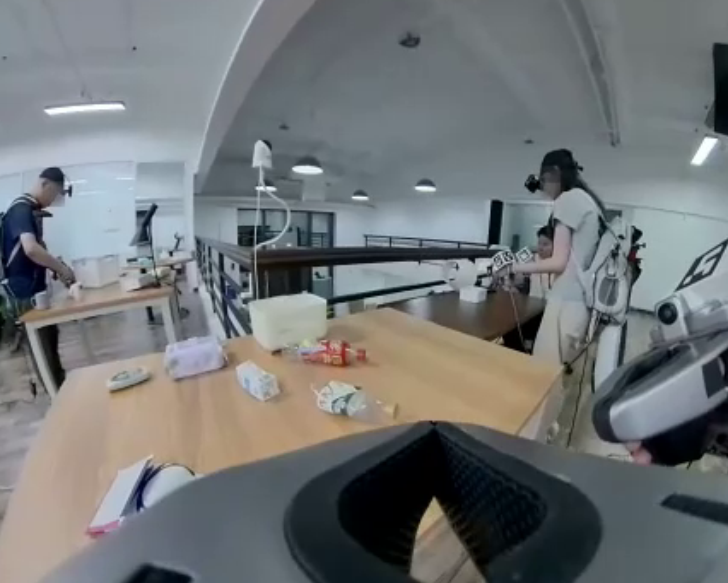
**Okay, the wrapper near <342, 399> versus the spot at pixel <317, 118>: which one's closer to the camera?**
The wrapper near <342, 399> is closest.

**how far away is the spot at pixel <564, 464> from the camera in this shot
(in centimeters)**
5.1 cm.

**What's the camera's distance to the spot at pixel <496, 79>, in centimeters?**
Its depth is about 255.0 cm.

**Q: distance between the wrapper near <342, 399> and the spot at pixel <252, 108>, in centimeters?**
Around 488.6 cm, point to point.

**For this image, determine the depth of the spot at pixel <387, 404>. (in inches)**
The camera is 17.7 in from the spot at pixel <387, 404>.

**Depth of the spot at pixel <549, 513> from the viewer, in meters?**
Around 0.038 m.

